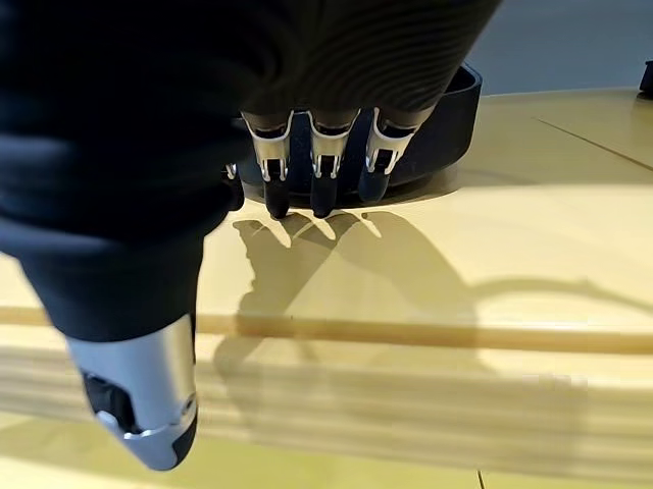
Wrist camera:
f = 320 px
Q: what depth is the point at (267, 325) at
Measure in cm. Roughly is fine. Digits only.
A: 11
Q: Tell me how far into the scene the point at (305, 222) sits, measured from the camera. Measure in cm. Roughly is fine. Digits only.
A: 18
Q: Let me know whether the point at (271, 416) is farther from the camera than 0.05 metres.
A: Yep
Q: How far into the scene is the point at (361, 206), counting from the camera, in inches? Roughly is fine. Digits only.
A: 7
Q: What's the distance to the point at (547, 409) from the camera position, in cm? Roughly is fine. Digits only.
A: 9
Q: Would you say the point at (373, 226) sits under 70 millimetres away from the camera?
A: Nope
